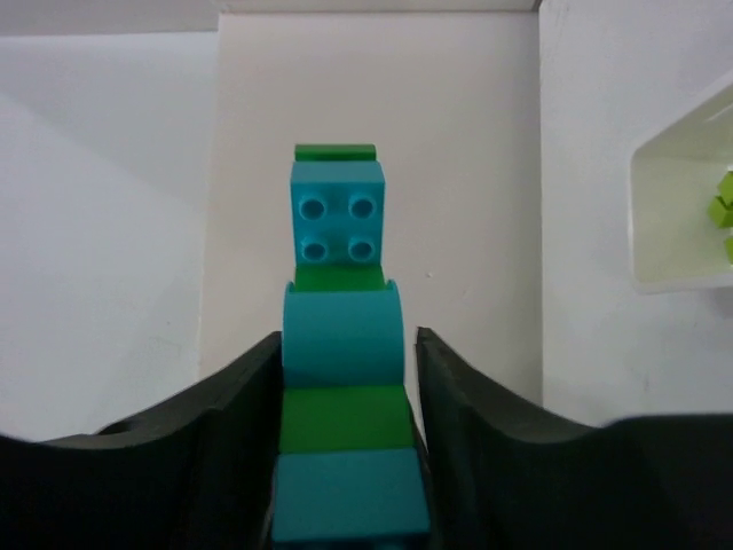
To give the green brick seen at <355, 417> more sideways clearance from the small yellow-green lego cube seen at <716, 211>, which way should the green brick seen at <355, 417> be slid in the image, right or left?
A. right
B. left
B

If a crop box centered on the small yellow-green lego cube seen at <716, 211> were slid until it was centered on the green brick seen at <355, 417>, would it slide left or right?
A. left
B. right
A

Making a collage where they overlap and the real depth order is kept, which of the blue brick seen at <337, 197> or the small yellow-green lego cube seen at <716, 211> goes behind?
A. the small yellow-green lego cube
B. the blue brick
A

Suppose the wrist-camera picture is spun 180 degrees. Of the green brick seen at <355, 417> or the blue brick seen at <337, 197>, which ends up closer to the image's top?
A. the blue brick
B. the green brick
B

If depth is the z coordinate along the optical axis, pointing away from the lens, is the depth of the small yellow-green lego cube seen at <716, 211> higher than that of the green brick seen at <355, 417>?
A. yes
B. no
A

